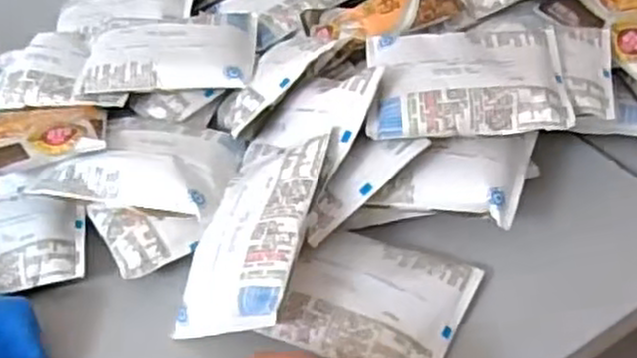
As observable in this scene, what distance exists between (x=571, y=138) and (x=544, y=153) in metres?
0.024

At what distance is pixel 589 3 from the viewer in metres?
0.573

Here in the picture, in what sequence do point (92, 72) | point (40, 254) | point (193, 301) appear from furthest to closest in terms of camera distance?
point (92, 72) > point (40, 254) > point (193, 301)

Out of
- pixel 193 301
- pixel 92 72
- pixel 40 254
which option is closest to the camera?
pixel 193 301

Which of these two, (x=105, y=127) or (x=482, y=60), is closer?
(x=482, y=60)

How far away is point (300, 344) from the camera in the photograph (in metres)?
0.456

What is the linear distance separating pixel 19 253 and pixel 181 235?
0.107 meters

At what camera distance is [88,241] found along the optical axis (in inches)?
21.51

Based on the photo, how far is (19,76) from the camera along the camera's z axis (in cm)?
62.1

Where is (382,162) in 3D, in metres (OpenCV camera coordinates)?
(0.042, -0.011, 0.494)

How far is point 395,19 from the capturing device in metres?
0.576

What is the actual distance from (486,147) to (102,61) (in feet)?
0.982

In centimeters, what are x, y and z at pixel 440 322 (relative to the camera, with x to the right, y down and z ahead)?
(7.3, 8.5, 45.3)

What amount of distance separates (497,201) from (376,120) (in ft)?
0.307

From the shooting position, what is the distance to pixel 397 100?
0.494 metres

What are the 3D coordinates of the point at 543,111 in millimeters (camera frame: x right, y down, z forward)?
(143, -43, 479)

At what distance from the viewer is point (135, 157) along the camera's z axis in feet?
1.768

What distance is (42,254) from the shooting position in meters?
0.532

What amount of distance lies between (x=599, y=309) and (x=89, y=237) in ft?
1.140

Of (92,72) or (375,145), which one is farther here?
(92,72)

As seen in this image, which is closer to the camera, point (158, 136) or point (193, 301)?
point (193, 301)

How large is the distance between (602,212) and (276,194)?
0.767ft

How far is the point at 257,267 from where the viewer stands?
445 mm
